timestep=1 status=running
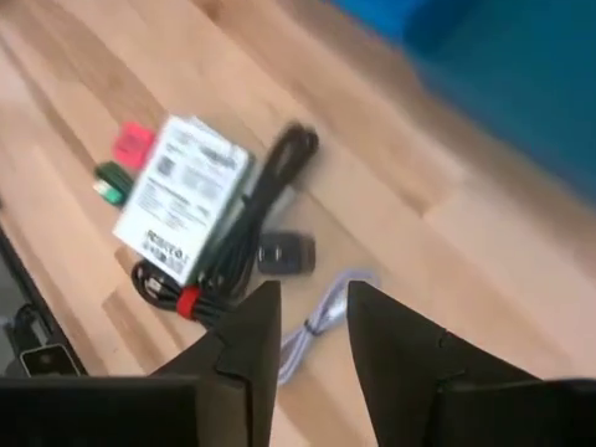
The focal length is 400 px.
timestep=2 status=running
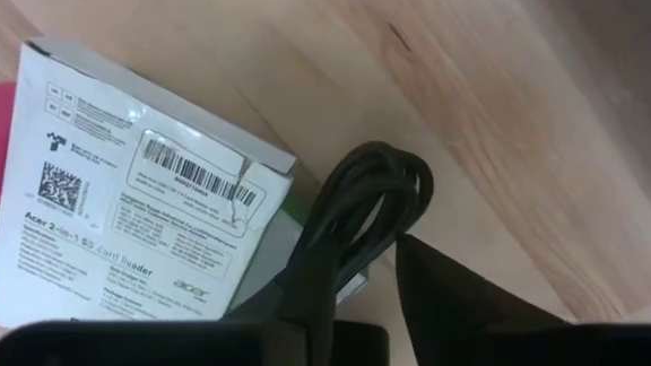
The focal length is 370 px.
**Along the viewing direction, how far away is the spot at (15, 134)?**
Maybe 0.115 m.

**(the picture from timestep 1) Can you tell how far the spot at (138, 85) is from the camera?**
0.382 m or so.

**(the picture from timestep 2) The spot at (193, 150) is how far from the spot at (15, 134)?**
Roughly 0.059 m.

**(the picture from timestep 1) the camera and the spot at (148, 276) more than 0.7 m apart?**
No

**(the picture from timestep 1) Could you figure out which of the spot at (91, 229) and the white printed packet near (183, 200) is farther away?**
The spot at (91, 229) is deeper.

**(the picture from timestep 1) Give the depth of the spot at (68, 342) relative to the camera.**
Estimated at 0.384 m.

